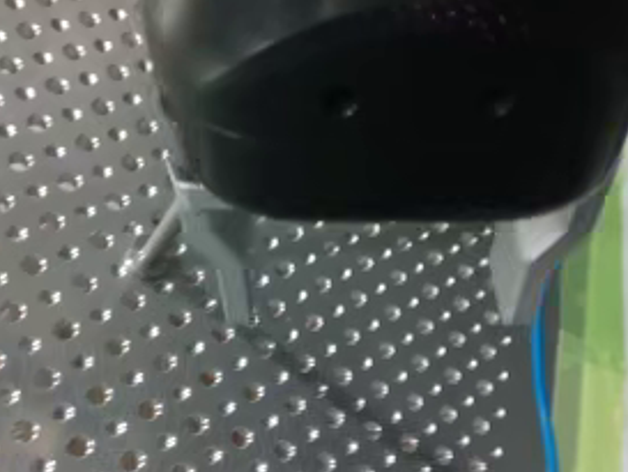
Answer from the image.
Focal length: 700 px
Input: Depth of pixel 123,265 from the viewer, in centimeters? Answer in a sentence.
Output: The distance between the lens and pixel 123,265 is 29.1 cm.
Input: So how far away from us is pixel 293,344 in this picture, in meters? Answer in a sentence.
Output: Along the camera's viewing axis, pixel 293,344 is 0.313 m out.
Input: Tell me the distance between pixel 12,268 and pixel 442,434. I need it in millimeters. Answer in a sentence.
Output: The straight-line distance between pixel 12,268 and pixel 442,434 is 205 mm.
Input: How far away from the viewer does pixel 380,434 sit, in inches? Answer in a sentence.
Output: In this image, the depth of pixel 380,434 is roughly 12.4 in.
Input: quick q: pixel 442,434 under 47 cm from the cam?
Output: Yes
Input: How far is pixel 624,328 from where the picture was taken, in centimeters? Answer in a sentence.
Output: Pixel 624,328 sits 41.4 cm from the camera.
